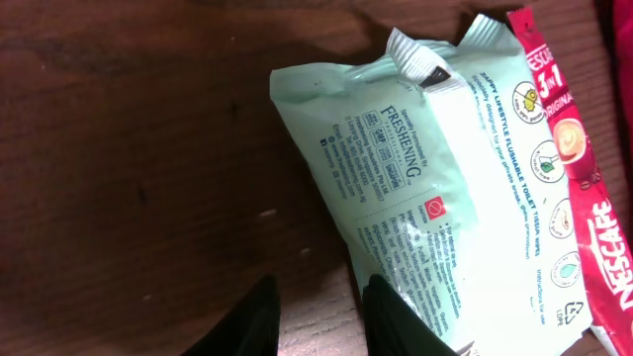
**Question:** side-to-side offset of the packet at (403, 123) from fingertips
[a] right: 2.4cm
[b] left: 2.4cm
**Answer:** [a] right: 2.4cm

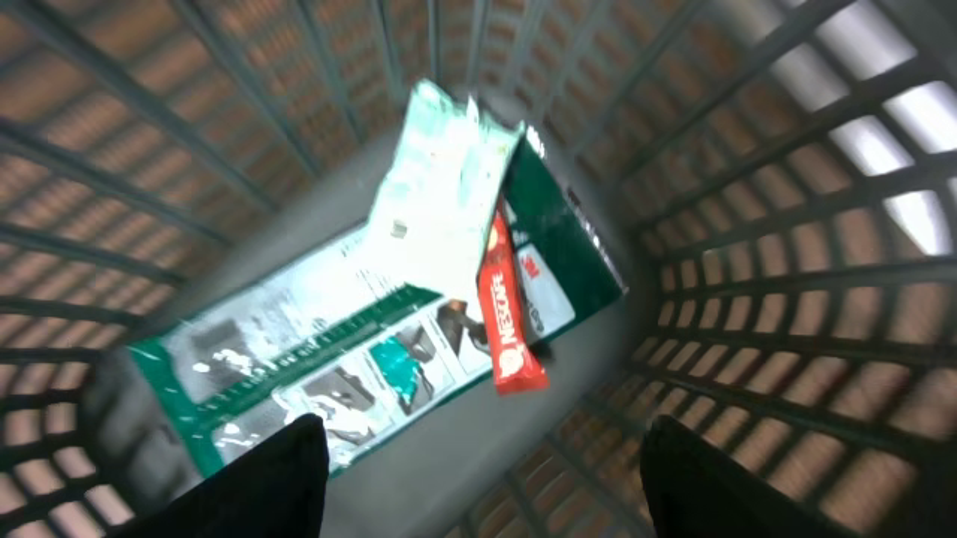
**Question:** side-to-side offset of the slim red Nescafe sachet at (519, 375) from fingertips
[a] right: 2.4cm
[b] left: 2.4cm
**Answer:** [a] right: 2.4cm

